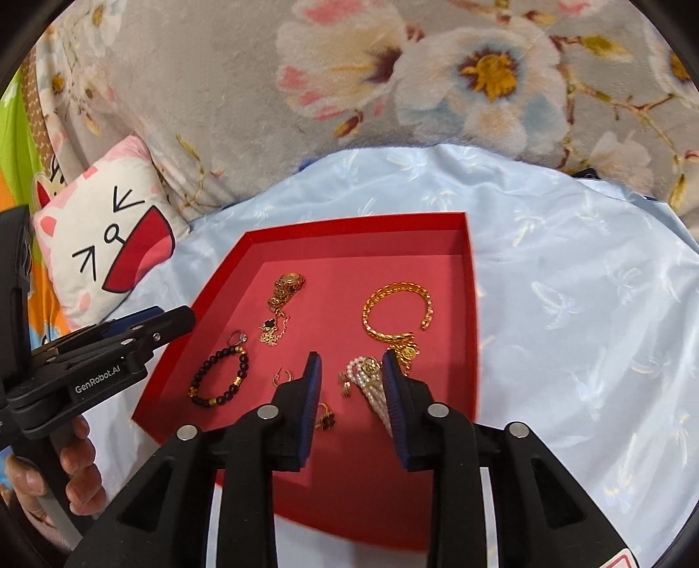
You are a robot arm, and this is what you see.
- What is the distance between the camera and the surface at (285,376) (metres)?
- ~0.208m
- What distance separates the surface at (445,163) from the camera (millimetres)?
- ~282mm
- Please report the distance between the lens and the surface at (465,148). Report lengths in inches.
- ~10.5in
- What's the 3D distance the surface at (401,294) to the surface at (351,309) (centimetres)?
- ~4.5cm
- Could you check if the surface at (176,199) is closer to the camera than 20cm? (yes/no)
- No
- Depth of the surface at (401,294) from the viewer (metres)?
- ~0.231m
